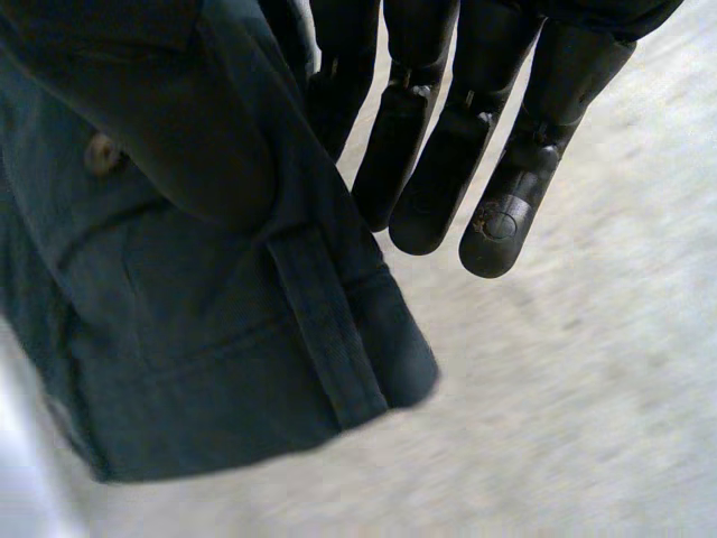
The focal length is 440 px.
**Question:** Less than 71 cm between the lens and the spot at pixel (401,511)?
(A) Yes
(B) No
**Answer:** (A)

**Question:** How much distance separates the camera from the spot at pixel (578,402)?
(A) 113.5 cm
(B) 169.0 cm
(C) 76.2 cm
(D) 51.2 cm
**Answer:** (D)

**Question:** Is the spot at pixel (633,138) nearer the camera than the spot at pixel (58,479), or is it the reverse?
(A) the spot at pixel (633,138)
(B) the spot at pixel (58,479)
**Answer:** (B)

